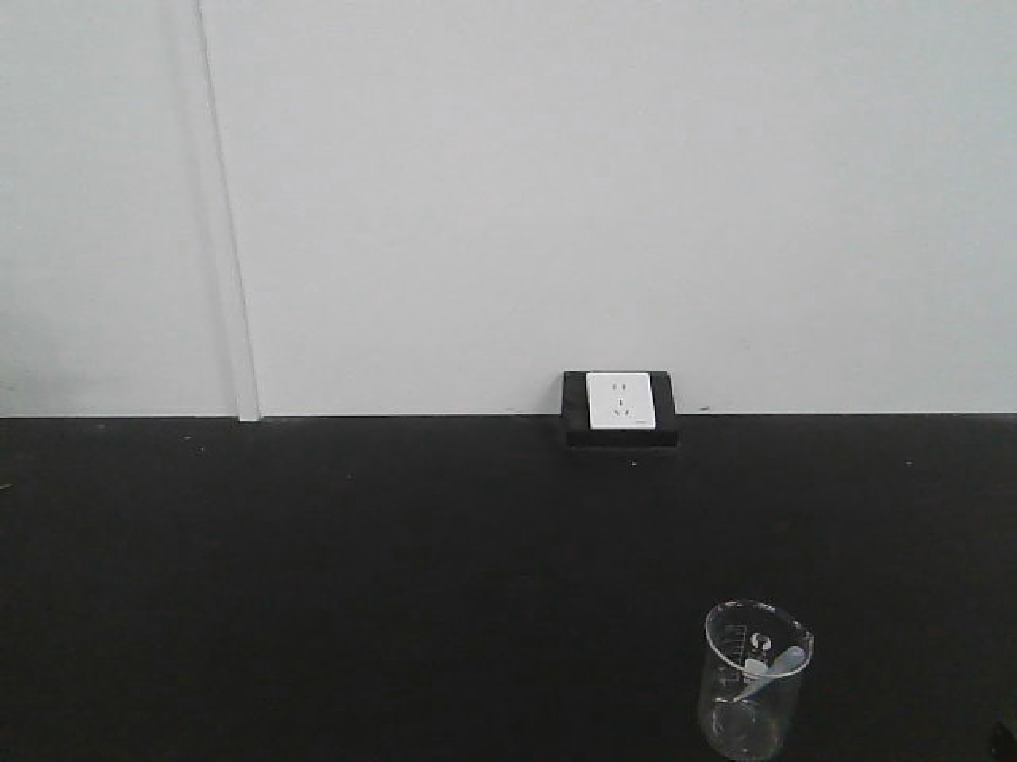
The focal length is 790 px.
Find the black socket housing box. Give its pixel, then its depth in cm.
(599, 408), 102.7 cm
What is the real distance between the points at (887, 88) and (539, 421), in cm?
60.4
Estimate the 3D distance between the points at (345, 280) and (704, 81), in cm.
50.5
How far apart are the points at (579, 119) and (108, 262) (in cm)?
62.9
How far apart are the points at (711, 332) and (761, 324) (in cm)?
6.9
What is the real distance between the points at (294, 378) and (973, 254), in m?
0.918
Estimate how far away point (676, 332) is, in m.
1.053
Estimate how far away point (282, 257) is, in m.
1.006
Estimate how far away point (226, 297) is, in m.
1.020
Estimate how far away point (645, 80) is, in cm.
92.6
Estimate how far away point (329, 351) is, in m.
1.060
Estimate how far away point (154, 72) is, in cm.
91.1
